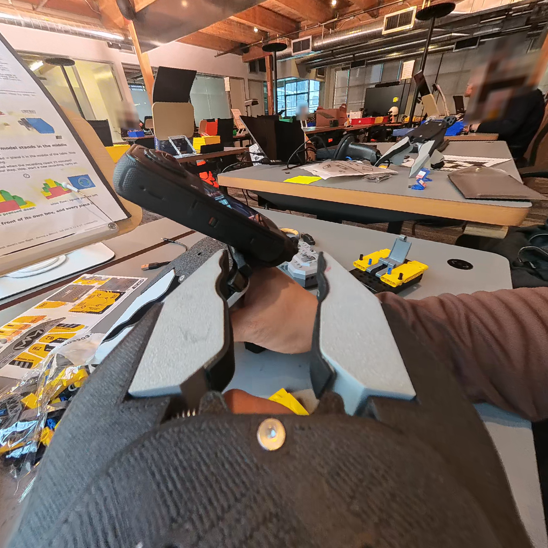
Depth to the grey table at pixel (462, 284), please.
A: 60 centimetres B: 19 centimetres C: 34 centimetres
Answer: C
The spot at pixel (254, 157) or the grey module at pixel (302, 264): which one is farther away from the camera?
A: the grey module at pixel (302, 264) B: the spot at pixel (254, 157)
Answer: B
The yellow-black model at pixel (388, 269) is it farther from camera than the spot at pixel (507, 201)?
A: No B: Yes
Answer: A
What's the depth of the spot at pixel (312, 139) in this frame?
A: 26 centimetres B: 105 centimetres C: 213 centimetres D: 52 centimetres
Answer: B
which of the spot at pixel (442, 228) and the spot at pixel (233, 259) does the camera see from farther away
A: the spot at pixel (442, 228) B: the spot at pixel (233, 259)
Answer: A
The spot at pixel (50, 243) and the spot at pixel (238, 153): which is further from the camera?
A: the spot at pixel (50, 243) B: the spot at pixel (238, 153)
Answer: B
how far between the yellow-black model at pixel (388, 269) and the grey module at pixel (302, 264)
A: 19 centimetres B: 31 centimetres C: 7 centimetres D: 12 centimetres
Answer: D
